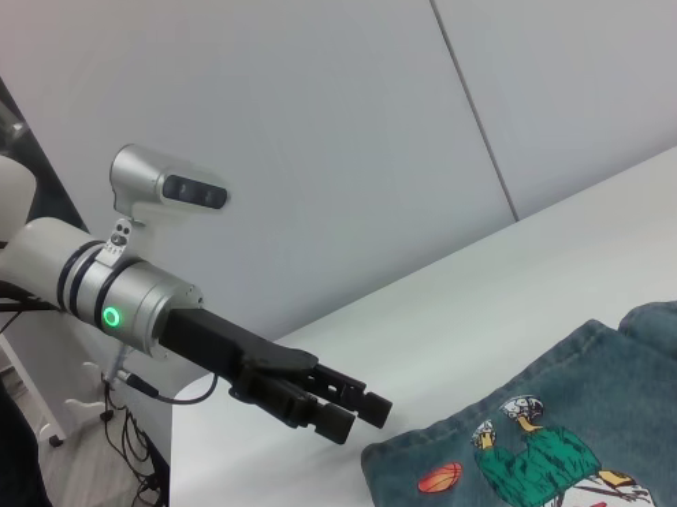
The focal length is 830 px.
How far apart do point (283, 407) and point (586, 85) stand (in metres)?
0.517

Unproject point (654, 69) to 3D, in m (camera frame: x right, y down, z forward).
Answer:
(0.320, -0.187, 0.857)

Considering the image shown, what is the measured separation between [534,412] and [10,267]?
34.9 cm

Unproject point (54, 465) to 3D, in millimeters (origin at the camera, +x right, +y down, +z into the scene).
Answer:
(-802, 598, 2330)

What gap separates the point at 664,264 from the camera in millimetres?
624

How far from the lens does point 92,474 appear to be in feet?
7.021

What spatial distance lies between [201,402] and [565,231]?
1.222 ft

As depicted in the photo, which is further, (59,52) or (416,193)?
(416,193)

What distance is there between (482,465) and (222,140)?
1.472 feet

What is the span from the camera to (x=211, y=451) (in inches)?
25.96

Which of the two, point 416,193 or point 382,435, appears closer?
point 382,435

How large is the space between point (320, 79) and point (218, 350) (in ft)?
1.202

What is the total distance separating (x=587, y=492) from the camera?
1.366 feet

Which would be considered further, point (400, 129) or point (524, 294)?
point (400, 129)

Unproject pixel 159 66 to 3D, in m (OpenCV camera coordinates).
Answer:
(-0.166, -0.174, 0.775)

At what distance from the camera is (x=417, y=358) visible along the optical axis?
0.654m

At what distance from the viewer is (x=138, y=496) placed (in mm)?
1841

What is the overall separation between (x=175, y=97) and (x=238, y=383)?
36.4 cm

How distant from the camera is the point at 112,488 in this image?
6.558ft

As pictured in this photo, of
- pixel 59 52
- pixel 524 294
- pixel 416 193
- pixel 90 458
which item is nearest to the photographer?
pixel 524 294

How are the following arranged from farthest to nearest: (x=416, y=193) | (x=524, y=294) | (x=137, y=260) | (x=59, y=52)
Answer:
(x=416, y=193) > (x=59, y=52) > (x=524, y=294) > (x=137, y=260)

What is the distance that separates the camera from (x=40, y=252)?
0.549 m

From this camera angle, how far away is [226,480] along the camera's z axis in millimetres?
603
